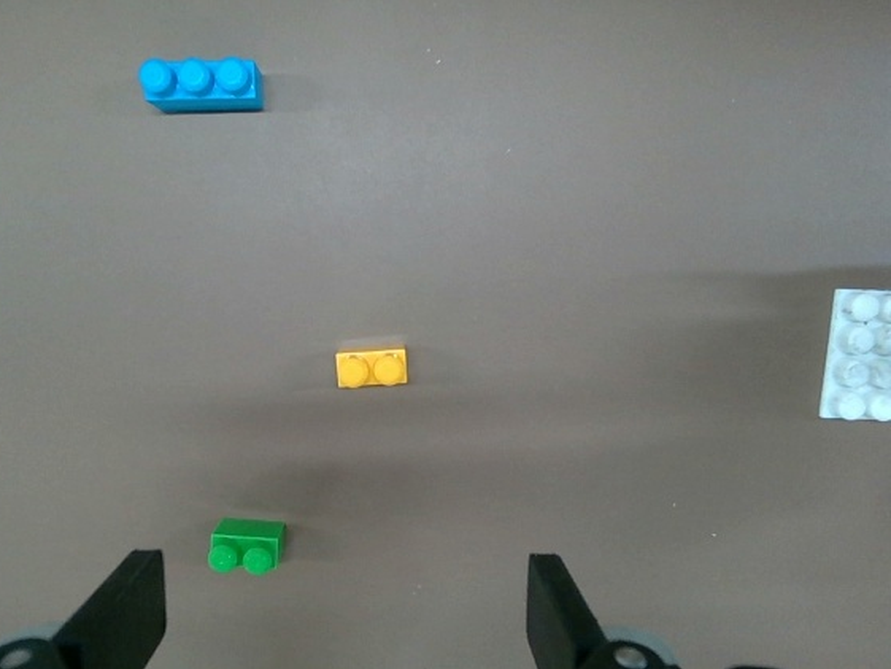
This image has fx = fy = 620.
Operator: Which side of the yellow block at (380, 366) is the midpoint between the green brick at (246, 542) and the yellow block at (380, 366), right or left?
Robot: left
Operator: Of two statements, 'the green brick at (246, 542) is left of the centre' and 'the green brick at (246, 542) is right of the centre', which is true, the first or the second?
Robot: the first
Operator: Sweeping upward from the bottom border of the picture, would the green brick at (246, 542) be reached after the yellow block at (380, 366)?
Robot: no
